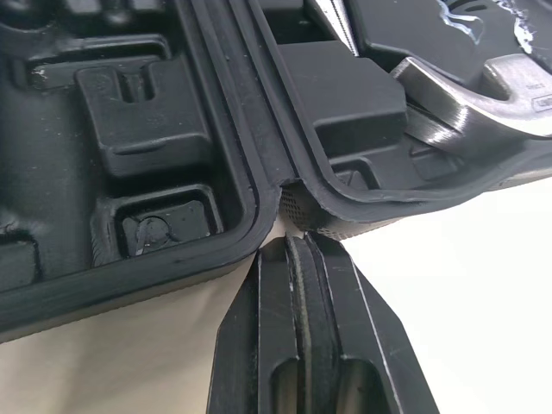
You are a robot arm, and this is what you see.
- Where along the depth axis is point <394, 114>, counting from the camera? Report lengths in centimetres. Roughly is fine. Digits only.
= 12
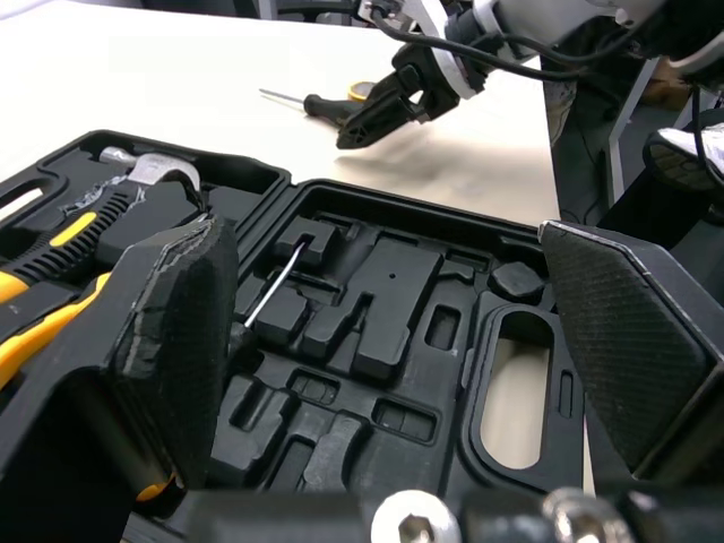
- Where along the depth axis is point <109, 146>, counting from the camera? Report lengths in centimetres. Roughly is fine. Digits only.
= 35
